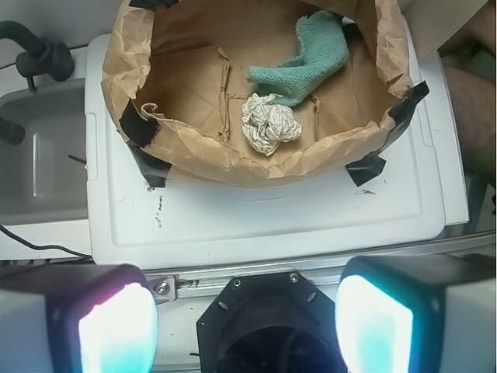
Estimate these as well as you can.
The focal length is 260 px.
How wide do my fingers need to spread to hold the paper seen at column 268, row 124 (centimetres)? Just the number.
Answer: 5.7
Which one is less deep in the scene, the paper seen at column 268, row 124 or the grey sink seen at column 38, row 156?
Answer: paper
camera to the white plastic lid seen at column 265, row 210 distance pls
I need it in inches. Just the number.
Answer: 11.4
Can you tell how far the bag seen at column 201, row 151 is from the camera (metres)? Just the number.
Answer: 0.169
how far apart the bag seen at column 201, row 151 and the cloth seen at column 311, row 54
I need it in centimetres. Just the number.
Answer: 19.9
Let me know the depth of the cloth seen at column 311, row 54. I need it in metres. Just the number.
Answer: 0.280
